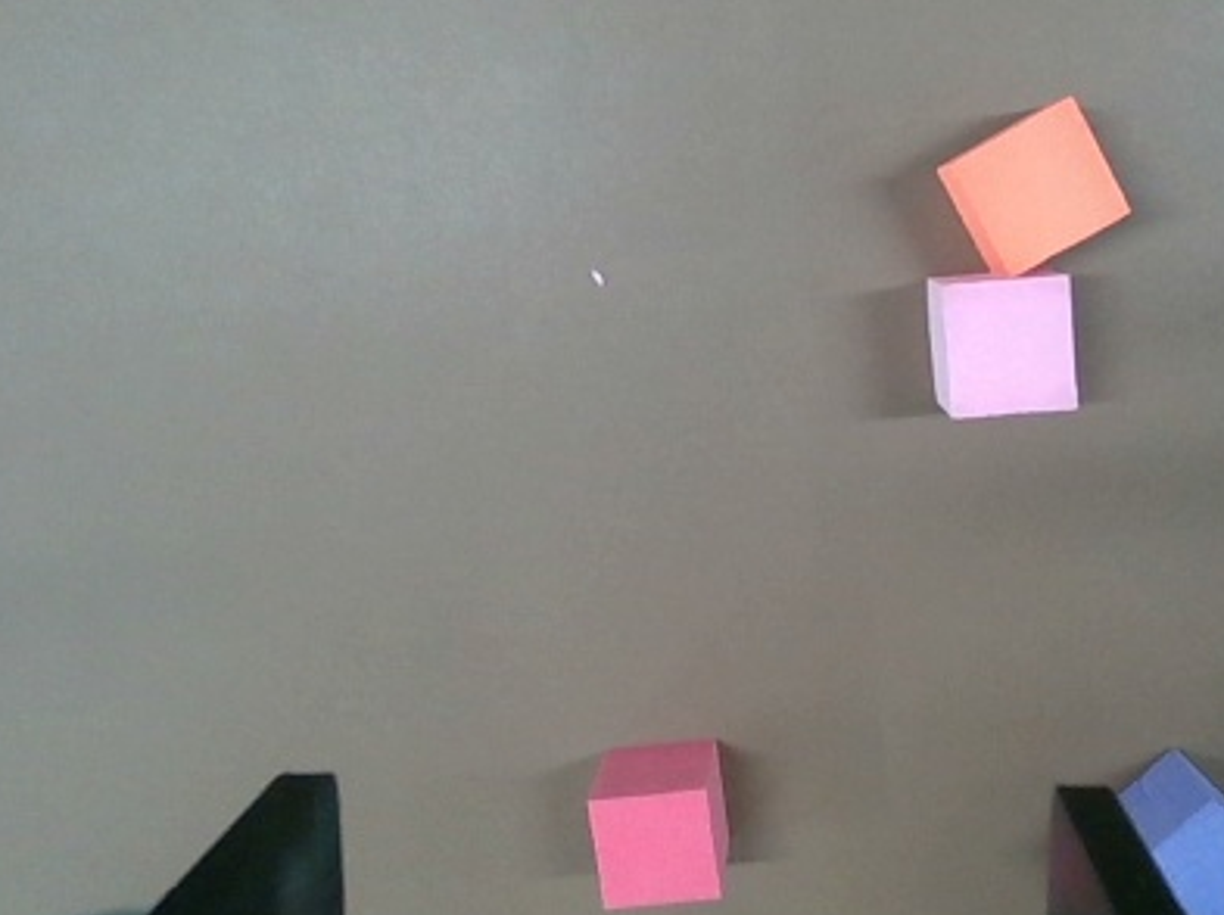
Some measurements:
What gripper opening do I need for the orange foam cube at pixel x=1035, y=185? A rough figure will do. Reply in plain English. I'd put it at 7cm.
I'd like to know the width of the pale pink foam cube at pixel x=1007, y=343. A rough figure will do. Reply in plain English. Around 6cm across.
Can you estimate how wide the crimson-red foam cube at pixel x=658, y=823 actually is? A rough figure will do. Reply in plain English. About 7cm, judging by the image.
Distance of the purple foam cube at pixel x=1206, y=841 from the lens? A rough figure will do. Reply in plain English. 60cm or so.
